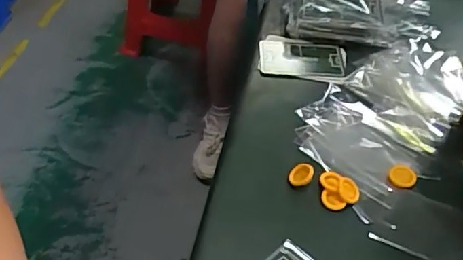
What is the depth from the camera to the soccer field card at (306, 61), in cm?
50.1
